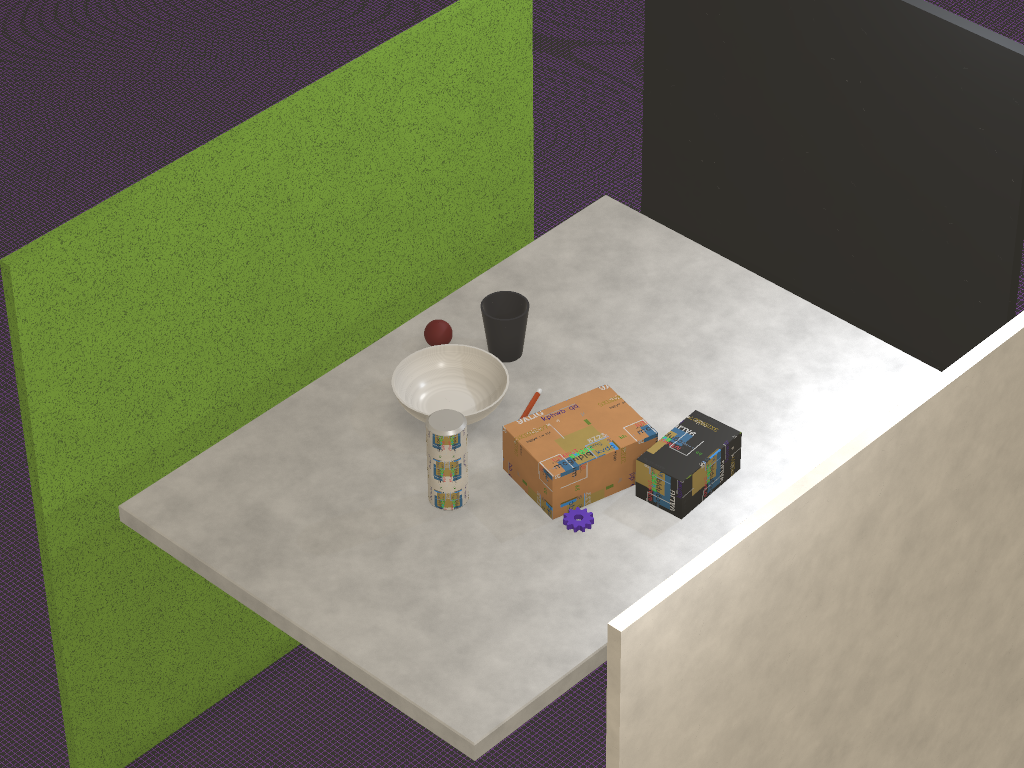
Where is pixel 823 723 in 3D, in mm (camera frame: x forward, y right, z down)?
(3939, 385, 420)

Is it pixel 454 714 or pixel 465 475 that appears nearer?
pixel 454 714

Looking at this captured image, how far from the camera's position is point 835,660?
3.89 metres

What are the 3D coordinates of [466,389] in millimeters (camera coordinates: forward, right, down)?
(4333, -62, 7)

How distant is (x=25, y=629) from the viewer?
193.86 inches

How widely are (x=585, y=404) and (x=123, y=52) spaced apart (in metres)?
2.28

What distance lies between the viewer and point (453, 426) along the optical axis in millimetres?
4069

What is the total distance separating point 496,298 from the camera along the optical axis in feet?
14.37

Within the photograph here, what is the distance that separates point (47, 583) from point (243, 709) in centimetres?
50.3

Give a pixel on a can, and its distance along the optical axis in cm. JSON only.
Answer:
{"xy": [447, 459], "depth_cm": 408.5}

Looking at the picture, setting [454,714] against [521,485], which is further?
[521,485]

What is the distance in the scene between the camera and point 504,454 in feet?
13.74

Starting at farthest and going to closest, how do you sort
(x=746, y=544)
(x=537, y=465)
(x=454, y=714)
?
(x=537, y=465) > (x=454, y=714) > (x=746, y=544)

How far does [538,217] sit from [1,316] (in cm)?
97.7

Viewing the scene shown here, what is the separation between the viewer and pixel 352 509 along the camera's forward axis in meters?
4.15

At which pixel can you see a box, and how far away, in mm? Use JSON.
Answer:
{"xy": [688, 464], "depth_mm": 4113}

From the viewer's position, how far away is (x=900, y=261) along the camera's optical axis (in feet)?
14.61

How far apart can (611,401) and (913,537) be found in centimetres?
49.6

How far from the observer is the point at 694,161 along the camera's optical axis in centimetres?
466.4
